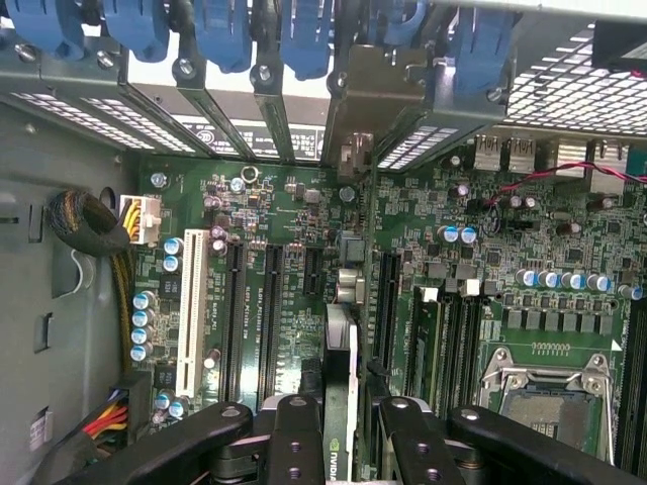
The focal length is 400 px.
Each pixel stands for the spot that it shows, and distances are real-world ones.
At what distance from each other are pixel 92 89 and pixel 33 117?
5.0 centimetres

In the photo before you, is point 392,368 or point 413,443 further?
point 392,368

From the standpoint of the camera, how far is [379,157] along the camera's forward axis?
0.574 ft

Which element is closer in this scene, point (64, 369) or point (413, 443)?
point (413, 443)

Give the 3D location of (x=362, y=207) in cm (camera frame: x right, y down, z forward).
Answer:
(2.1, -2.1, 21.4)

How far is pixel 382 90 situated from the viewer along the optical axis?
0.101 metres

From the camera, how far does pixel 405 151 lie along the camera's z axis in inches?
6.18

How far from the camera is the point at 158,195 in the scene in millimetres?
211

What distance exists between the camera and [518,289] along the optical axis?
21.9 cm

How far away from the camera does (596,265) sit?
220 mm

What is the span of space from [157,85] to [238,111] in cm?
2.6

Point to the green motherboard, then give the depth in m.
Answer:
(293, 212), 0.214 m

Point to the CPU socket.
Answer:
(552, 394)

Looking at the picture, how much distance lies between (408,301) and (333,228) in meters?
0.057

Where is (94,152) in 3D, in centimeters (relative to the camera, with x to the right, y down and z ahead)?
(-10.3, -4.3, 17.8)

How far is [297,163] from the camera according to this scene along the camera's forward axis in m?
0.211

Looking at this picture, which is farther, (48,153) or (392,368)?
(392,368)

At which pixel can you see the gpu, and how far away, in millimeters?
[343, 355], 139 millimeters

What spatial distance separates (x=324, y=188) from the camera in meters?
0.214

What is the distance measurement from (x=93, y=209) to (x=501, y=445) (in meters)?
0.165
